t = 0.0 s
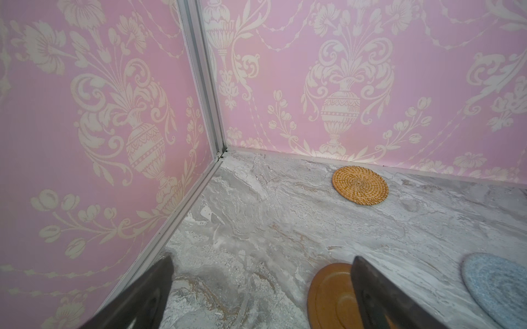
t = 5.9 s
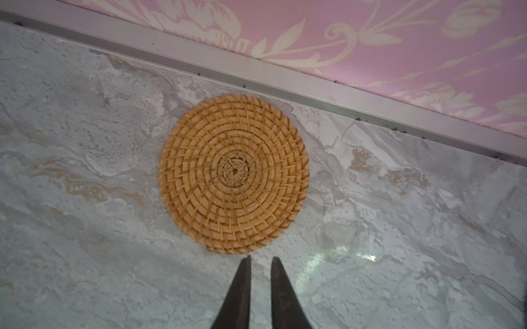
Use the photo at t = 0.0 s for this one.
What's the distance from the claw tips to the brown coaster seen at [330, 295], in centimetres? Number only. 20.8
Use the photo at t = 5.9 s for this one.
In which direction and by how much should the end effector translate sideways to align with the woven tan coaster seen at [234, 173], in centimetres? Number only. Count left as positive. 1.9
